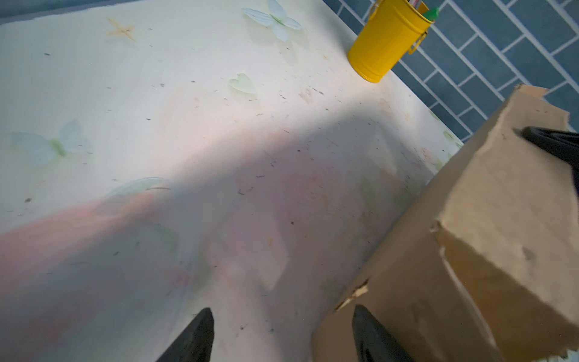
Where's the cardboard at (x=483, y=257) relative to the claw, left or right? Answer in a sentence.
I'm going with right.
